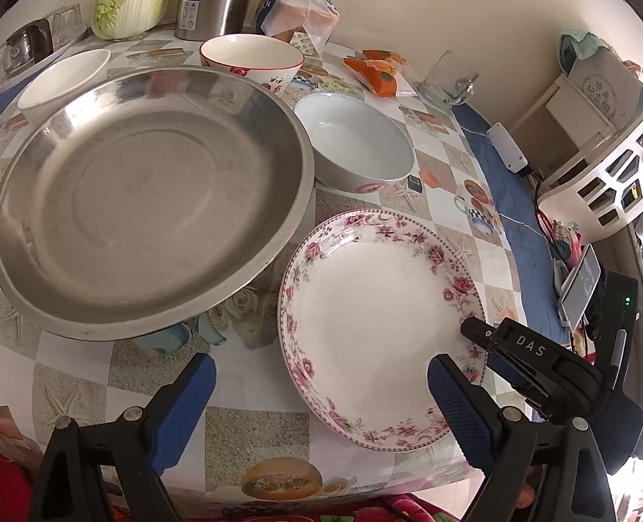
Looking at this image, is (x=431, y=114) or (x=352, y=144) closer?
(x=352, y=144)

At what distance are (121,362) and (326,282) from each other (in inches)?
5.95

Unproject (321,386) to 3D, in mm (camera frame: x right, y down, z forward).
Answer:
(0, 79, 161)

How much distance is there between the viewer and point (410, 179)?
30.2 cm

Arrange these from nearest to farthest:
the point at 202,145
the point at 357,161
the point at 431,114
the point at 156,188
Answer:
the point at 156,188 → the point at 202,145 → the point at 357,161 → the point at 431,114

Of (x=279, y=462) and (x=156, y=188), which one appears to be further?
(x=156, y=188)

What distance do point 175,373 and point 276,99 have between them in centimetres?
21.1

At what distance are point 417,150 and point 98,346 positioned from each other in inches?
15.73

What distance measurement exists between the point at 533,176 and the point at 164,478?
0.815 meters

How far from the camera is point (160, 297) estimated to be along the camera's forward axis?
5.17 inches

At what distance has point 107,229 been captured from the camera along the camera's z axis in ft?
0.450

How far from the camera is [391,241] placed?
220 millimetres

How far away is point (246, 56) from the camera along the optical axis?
0.266m

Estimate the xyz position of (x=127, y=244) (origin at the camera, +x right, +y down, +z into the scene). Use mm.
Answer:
(-118, -12, 138)

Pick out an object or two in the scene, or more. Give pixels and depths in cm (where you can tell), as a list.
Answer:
- glass mug (447, 78)
- small white bowl (66, 80)
- floral plate (379, 325): 19.6 cm
- cabbage (129, 2)
- steel flask (213, 3)
- bagged loaf (301, 13)

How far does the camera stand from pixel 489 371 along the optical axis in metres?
0.227

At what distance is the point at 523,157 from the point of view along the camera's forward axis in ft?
1.417

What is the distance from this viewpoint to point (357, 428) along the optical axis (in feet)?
0.497
